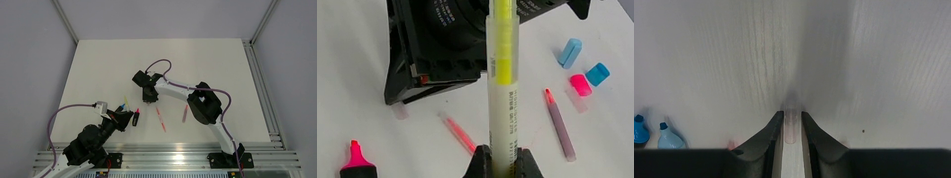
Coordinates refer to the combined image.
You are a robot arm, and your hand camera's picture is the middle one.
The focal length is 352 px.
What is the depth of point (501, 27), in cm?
10.5
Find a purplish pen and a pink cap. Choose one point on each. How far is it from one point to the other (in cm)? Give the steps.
Purplish pen: at (559, 126), depth ≈ 44.9 cm
Pink cap: at (582, 85), depth ≈ 51.5 cm
Difference in the image plane ≈ 7.2 cm
Depth difference = 51.5 − 44.9 = 6.6 cm
Distance = √(difference in the image plane² + depth difference²) = √(7.2² + 6.6²) = 9.8 cm
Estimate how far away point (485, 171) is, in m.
0.116
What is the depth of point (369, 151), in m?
0.303
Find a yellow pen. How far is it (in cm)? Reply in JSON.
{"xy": [504, 47], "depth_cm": 10.8}
